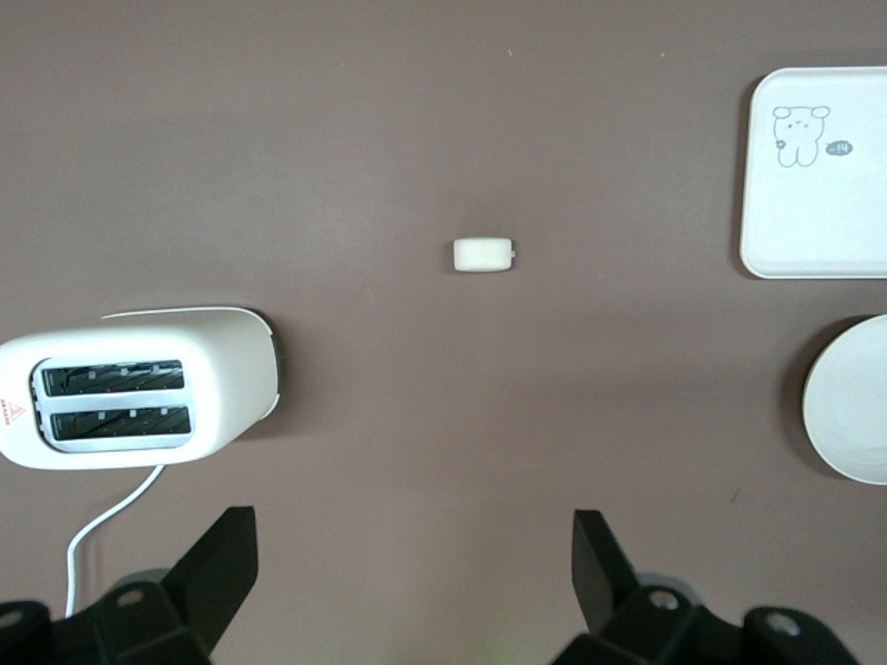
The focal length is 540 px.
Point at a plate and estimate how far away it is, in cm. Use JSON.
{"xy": [846, 394], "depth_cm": 61.9}
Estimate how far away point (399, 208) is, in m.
0.601
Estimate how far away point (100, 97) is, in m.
0.588
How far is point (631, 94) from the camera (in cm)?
57.9
